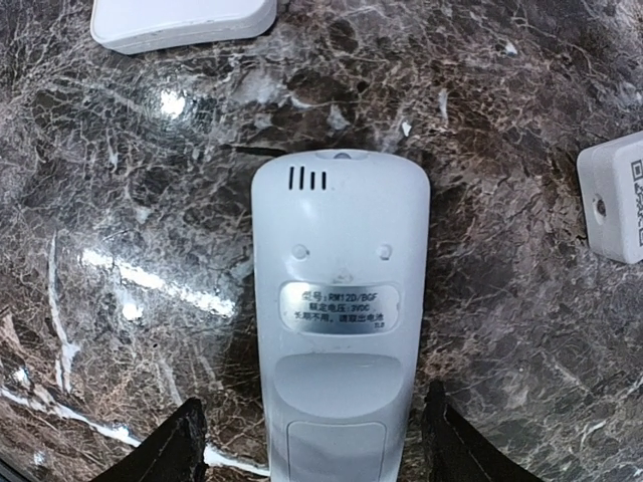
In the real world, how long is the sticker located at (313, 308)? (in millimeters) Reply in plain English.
Based on the photo, the length of the sticker located at (313, 308) is estimated at 28 mm.
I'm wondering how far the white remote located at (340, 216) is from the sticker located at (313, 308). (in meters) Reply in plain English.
The distance separating the sticker located at (313, 308) and the white remote located at (340, 216) is roughly 0.022 m.
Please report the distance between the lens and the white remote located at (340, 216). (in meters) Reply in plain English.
The distance from the camera to the white remote located at (340, 216) is 0.075 m.
